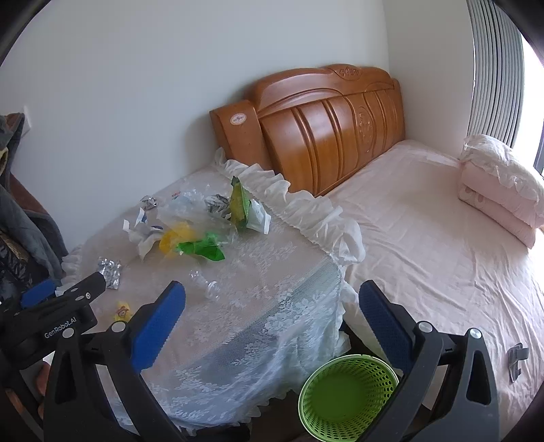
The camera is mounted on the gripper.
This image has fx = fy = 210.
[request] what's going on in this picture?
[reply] a gripper is in a bedroom near a bed with a brown padded headboard, with crumpled plastic bags and wrappers lying on a sheet and a green basin on the floor.
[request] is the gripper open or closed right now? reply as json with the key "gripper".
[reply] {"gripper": "open"}
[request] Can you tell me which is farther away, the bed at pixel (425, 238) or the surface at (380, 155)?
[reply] The surface at (380, 155)
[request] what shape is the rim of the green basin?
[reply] round
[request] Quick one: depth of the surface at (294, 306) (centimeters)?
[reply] 31.7 centimetres
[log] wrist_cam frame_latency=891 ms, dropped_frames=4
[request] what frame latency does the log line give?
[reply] 891 ms
